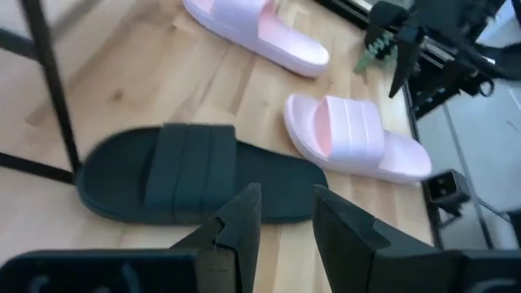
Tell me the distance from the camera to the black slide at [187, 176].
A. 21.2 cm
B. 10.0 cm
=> A.
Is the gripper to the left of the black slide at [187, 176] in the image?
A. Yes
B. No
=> B.
